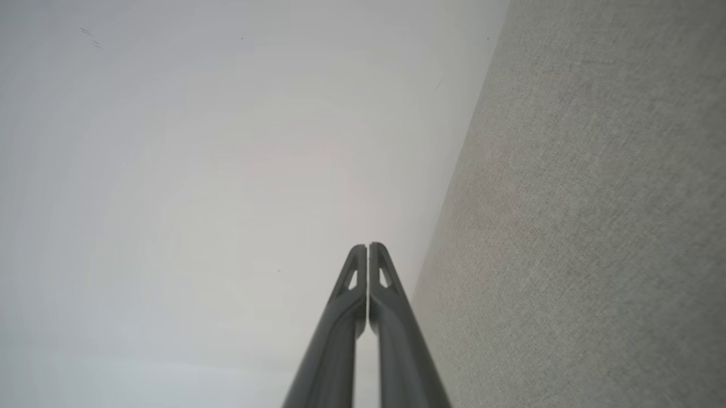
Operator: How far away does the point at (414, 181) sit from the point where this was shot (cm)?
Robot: 61.0 cm from the camera.
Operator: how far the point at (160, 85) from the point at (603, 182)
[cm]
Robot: I'd say 61.3 cm.
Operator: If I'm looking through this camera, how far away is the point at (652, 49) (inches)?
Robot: Roughly 5.2 in from the viewpoint.
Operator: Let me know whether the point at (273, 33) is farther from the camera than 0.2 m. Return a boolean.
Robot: true
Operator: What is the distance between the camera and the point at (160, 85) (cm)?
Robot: Its depth is about 47.8 cm.
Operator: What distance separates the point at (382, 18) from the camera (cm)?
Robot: It's roughly 47.1 cm from the lens.
